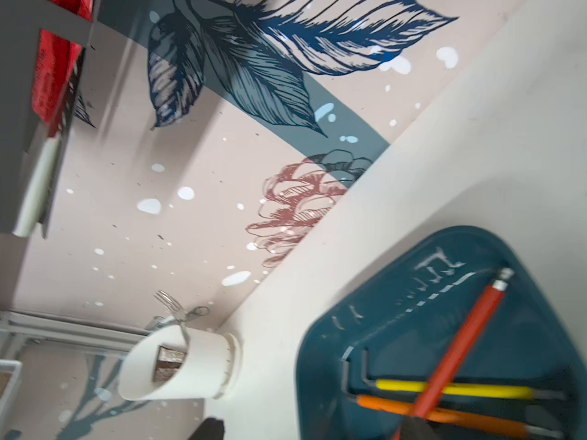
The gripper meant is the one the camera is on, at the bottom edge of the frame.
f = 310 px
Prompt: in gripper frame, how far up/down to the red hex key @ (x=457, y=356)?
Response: 93mm down

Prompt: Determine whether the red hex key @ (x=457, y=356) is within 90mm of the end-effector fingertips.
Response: No

